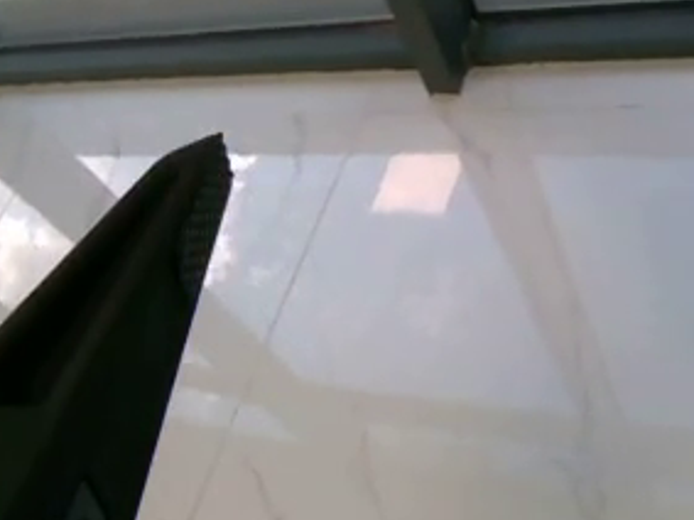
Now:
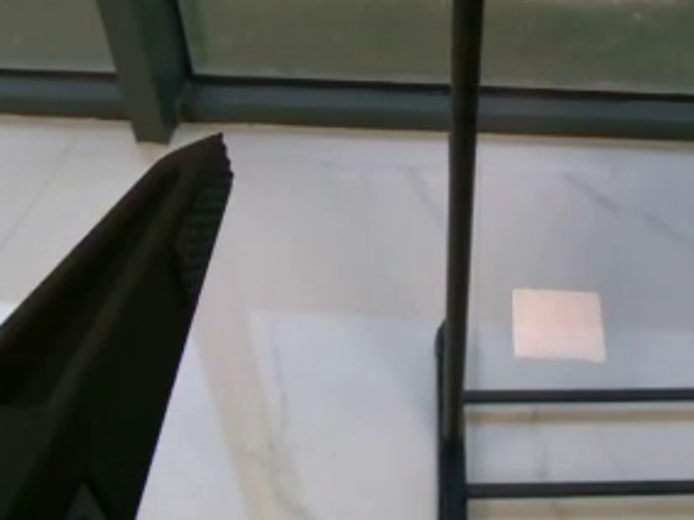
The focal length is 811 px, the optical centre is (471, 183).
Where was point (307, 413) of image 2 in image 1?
[614, 416]
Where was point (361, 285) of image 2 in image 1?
[668, 264]
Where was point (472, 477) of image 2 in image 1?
out of view
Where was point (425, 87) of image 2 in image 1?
out of view
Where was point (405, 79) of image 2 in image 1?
out of view
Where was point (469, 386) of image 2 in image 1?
out of view
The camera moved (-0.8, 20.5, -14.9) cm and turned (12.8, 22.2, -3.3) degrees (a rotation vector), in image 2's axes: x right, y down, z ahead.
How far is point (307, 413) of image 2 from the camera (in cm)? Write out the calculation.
In image 1: (614, 416)
Lens distortion: small
With the camera's turn undone = (614, 416) rotated by (-12.8, -22.2, 3.3) degrees = (272, 635)
Shift in y = 635 − 413 = 222 px
Pixels from centre = 635 − 183 = 452 px
Depth = (focal length × move down − pixels from centre × move ahead) ÷ shift = (811 × 20.5 − 452 × (-14.9)) ÷ 222 = (16625.5 − (-6734.8)) ÷ 222 = 23360.3 ÷ 222 = 105.2 cm
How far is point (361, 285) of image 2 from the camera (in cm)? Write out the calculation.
In image 1: (668, 264)
Lens distortion: small
With the camera's turn undone = (668, 264) rotated by (-12.8, -22.2, 3.3) degrees = (339, 456)
Shift in y = 456 − 285 = 171 px
Pixels from centre = 456 − 183 = 273 px
Depth = (focal length × move down − pixels from centre × move ahead) ÷ shift = (811 × 20.5 − 273 × (-14.9)) ÷ 171 = (16625.5 − (-4067.7)) ÷ 171 = 20693.2 ÷ 171 = 121.0 cm
